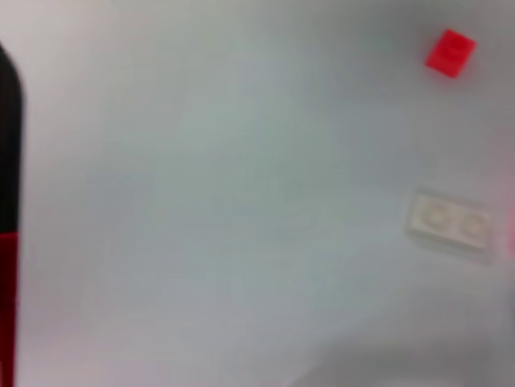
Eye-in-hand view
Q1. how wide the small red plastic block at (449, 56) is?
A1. Best guess: 1.5 centimetres.

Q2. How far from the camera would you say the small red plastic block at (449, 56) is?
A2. It's about 21.9 centimetres away.

